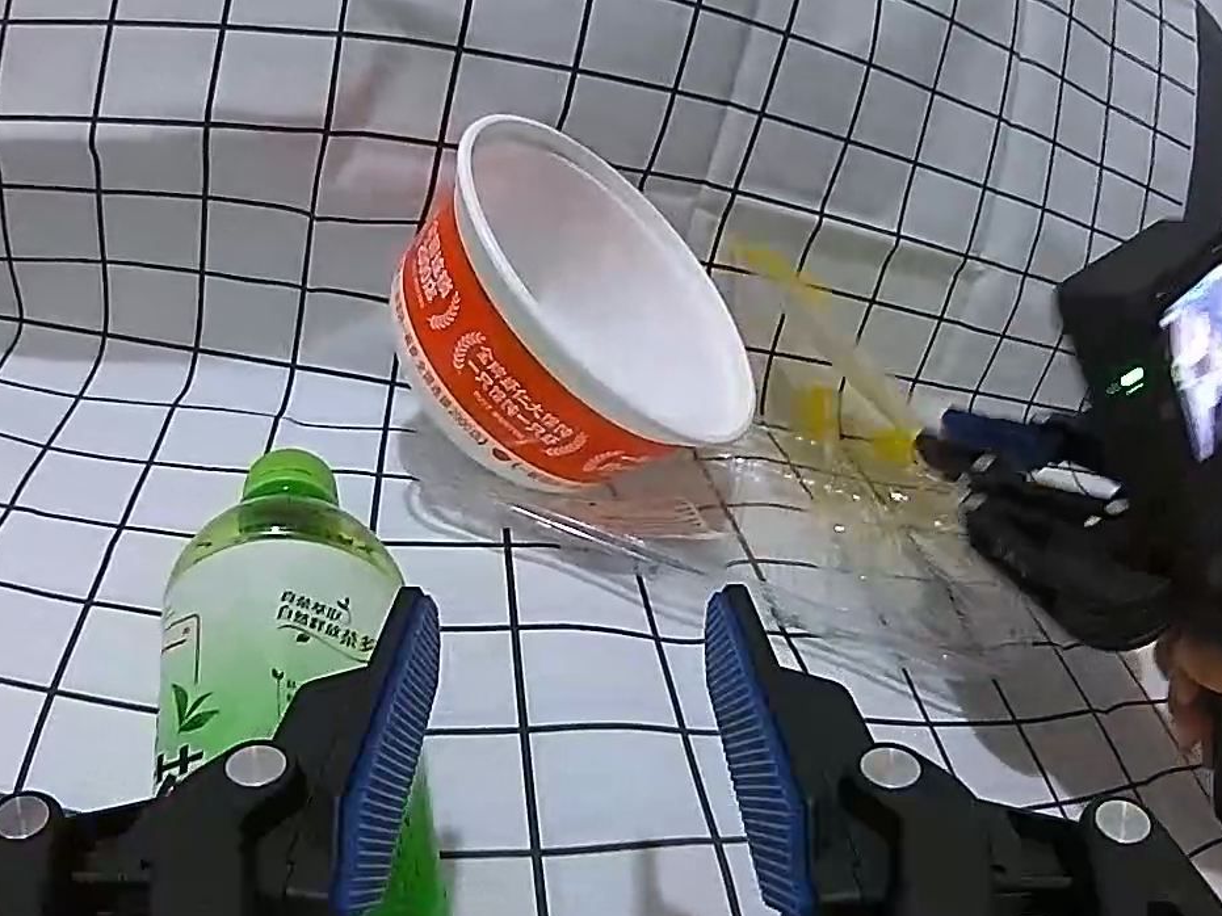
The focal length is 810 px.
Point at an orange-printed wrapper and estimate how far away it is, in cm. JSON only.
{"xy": [475, 365], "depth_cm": 25.0}
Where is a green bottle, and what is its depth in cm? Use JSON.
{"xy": [278, 596], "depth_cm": 16.0}
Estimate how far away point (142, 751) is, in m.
0.18
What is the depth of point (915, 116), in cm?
35.3
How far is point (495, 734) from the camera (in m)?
0.21
